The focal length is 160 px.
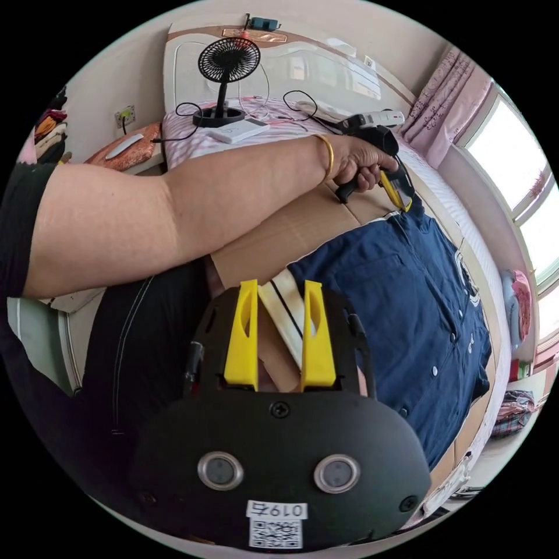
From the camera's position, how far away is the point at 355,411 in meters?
0.042

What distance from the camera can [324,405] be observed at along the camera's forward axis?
0.146 ft

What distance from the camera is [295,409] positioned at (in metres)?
0.044

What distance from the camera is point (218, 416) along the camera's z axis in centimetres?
4.1

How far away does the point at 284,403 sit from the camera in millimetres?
47

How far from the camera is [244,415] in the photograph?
0.042 metres

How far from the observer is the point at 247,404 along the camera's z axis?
46 mm

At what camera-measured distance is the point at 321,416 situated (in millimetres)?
42

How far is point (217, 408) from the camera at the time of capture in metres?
0.044
